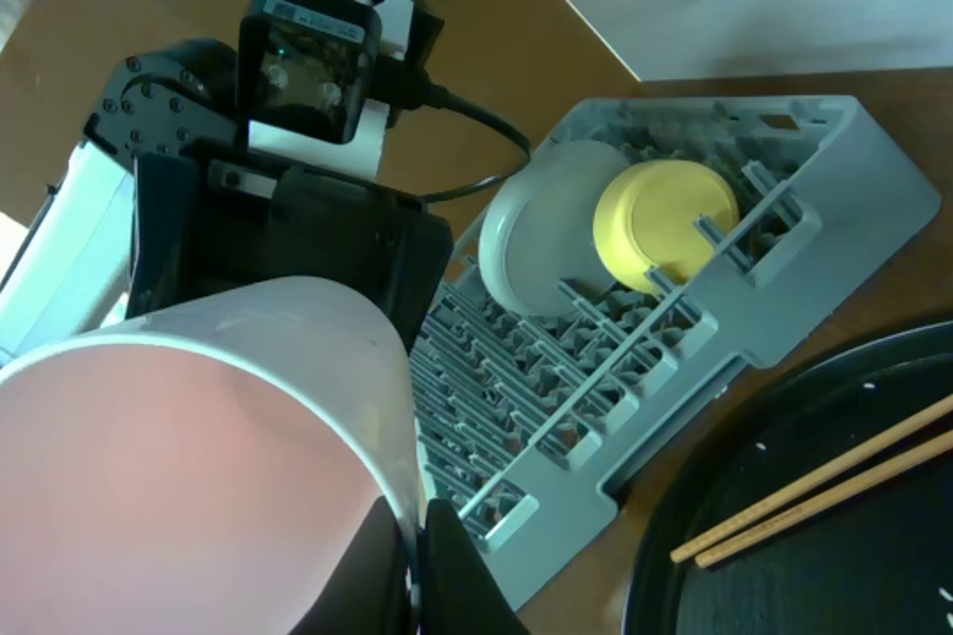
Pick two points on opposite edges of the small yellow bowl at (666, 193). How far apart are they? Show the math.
Real size ≈ 11.1 cm
Edge pixels: (610, 270), (711, 169)
Size in pixels = sqrt((711 - 610)^2 + (270 - 169)^2) = 143 px
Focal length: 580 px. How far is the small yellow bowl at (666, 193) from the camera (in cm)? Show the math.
Distance from the camera = focal length * real size / size in pixels = 580 * 11.1 / 143 = 45.0 cm
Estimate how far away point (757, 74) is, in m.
0.655
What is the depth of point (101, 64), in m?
0.808
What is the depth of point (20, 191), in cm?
83.9
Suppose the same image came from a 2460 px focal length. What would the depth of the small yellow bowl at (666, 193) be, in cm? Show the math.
Distance from the camera = focal length * real size / size in pixels = 2460 * 11.1 / 143 = 191.0 cm
